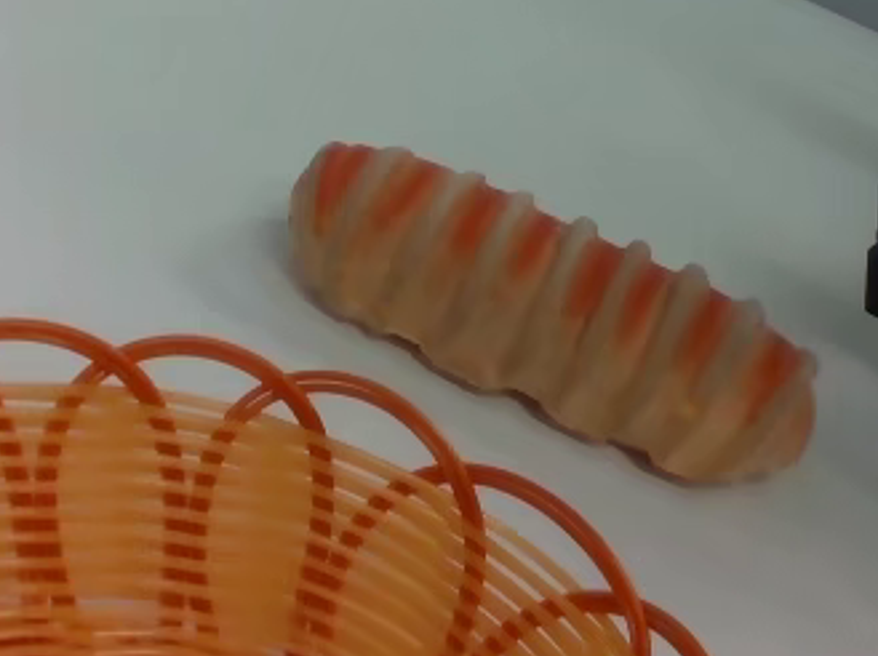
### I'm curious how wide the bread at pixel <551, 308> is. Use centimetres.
4.6cm.

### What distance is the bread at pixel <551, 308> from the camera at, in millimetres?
377mm.

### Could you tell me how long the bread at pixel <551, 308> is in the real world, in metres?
0.135m.

